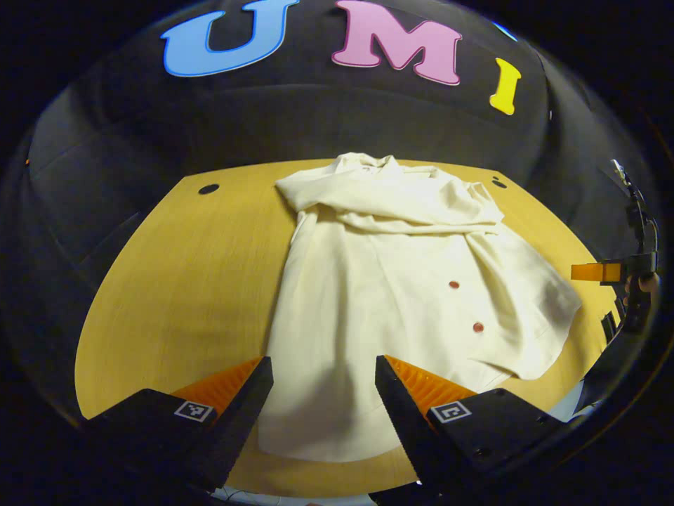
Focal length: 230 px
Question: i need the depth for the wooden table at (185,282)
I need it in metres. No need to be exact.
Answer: About 0.26 metres

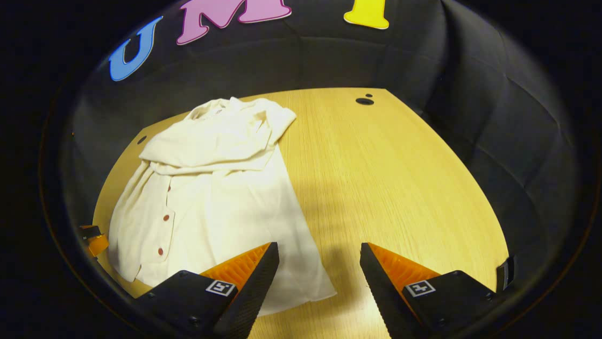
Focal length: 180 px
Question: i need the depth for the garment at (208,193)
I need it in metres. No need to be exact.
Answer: About 0.24 metres

